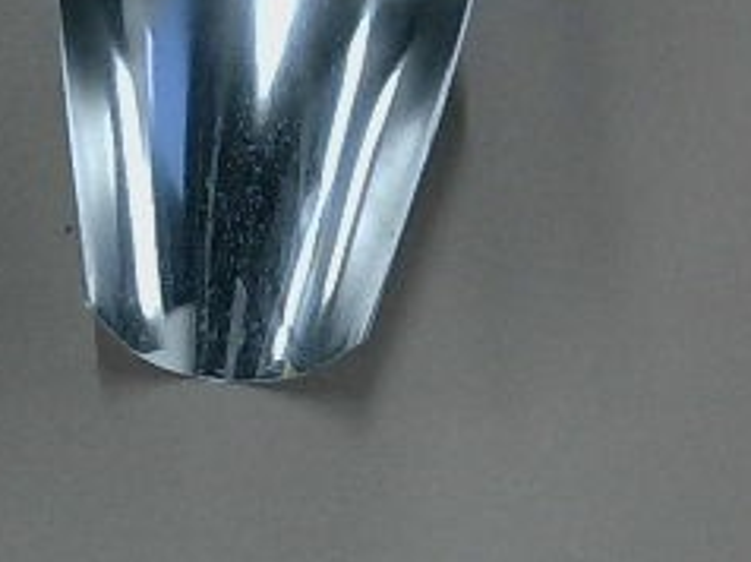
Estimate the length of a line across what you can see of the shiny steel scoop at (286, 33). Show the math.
True size ≈ 9.4 cm
Opposite edges: (64, 33), (462, 33)
Size in pixels = 462 - 64 = 398 px
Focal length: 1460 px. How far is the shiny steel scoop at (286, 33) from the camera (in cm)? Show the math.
Distance = focal length × true size / size in pixels = 1460 × 9.4 / 398 = 34.5 cm
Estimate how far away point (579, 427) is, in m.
0.381
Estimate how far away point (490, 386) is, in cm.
38.0
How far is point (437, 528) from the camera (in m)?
0.380
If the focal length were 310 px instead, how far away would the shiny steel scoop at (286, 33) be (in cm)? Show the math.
Distance = focal length × true size / size in pixels = 310 × 9.4 / 398 = 7.3 cm
